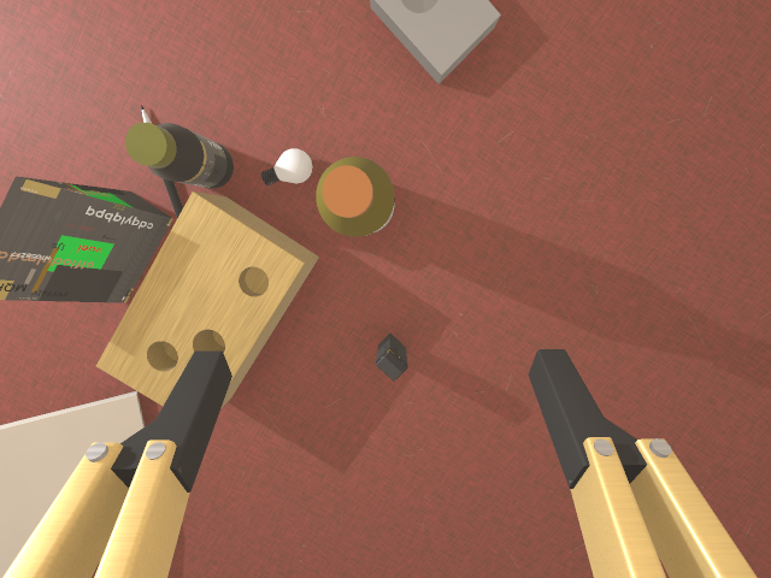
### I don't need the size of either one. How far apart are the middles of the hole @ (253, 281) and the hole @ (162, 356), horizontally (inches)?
4

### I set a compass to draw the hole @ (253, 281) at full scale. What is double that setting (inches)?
1

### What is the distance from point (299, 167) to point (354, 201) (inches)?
6

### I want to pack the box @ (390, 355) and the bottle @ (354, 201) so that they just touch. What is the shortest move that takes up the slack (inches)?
4

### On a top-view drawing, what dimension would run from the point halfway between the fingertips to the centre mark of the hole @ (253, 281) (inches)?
4

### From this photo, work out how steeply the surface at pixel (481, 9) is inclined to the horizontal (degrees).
0

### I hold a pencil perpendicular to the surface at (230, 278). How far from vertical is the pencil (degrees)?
0

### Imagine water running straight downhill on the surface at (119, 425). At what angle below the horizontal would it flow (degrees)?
31

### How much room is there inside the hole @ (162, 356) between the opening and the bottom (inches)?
1

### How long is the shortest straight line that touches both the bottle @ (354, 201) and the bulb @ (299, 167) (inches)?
1

